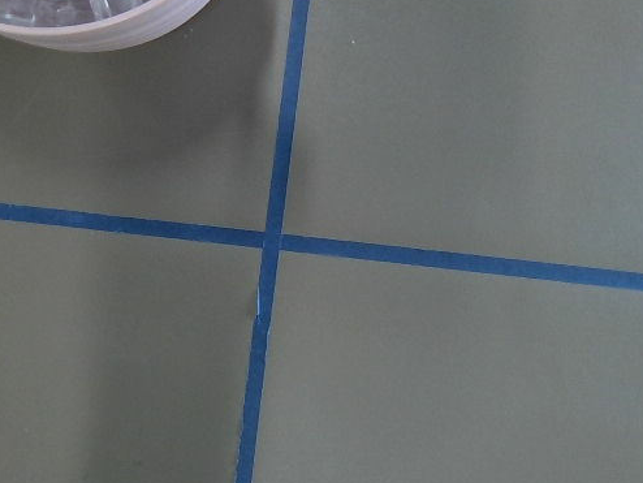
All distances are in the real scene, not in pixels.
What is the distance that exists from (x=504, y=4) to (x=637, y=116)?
4.03 inches

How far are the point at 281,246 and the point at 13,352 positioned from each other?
6.83 inches

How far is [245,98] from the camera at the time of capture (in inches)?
14.28

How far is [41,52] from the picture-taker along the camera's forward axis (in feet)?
1.194

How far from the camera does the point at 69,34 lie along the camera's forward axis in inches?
10.56

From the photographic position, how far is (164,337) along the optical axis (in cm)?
35.4

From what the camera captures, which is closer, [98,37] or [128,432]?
[98,37]

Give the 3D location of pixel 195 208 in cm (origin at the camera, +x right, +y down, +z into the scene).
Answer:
(-7.6, -2.0, 35.9)

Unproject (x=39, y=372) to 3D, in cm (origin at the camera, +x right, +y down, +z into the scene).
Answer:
(-16.9, 7.9, 35.2)

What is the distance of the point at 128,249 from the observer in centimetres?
35.7

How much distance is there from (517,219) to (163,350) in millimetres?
223

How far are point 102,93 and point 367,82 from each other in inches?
6.39

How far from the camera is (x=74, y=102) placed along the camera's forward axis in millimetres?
362

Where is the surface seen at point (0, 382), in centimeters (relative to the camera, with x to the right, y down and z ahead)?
(-19.3, 8.5, 35.2)

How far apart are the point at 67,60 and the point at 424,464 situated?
0.324m

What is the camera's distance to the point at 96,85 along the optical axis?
36.3 cm

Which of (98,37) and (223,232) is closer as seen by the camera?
(98,37)

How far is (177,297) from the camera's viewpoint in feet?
1.166

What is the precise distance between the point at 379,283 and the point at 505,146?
11.0cm

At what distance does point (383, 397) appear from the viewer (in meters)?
0.353

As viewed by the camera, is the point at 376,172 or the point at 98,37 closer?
the point at 98,37
